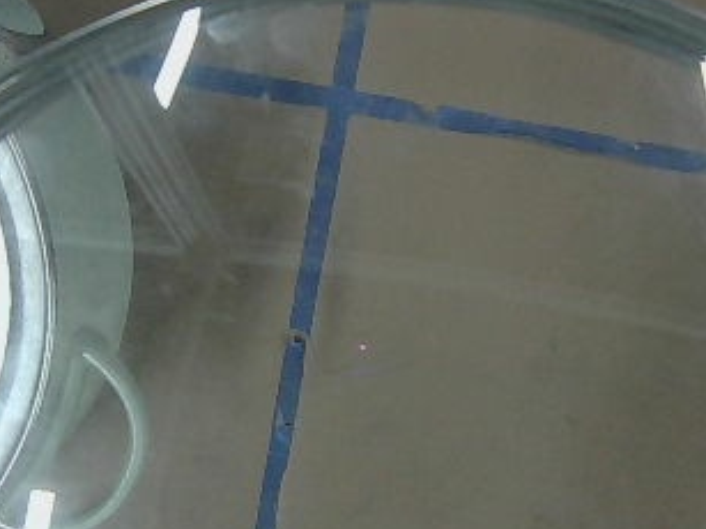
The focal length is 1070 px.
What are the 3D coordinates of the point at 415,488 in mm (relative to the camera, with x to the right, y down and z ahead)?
(28, 102, 483)

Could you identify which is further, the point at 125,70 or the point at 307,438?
the point at 307,438

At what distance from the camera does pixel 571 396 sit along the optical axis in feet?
1.563

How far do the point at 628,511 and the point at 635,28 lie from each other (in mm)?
342

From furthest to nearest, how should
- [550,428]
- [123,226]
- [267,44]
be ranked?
[550,428] > [267,44] > [123,226]

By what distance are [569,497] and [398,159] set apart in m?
0.171

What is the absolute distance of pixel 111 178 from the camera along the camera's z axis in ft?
1.216

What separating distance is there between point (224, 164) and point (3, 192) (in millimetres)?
115

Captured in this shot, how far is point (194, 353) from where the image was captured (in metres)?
0.449

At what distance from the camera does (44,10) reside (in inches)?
17.80

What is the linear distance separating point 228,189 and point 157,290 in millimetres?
51

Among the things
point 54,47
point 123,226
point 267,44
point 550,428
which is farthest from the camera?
point 550,428

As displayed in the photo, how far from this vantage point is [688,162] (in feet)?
1.490

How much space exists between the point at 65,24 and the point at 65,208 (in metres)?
0.135

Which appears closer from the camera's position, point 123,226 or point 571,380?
point 123,226

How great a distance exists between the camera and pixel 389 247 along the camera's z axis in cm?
46.8

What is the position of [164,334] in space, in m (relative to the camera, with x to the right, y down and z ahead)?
(-0.077, 0.029, 0.433)

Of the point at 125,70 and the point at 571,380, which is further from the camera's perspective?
the point at 571,380

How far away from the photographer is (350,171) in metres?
0.463

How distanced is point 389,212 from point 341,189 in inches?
0.91

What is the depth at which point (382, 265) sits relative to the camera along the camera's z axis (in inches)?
18.48

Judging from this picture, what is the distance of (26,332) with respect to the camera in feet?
1.134

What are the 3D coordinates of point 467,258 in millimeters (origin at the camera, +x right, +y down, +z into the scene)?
(50, -2, 467)
